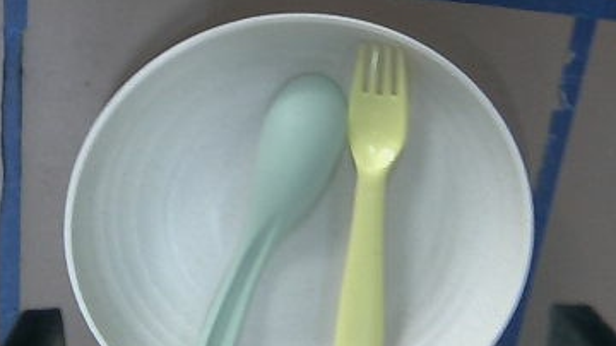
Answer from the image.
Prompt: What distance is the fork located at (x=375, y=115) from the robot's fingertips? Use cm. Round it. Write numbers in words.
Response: nineteen centimetres

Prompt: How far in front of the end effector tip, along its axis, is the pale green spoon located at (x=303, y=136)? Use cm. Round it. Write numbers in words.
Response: eighteen centimetres

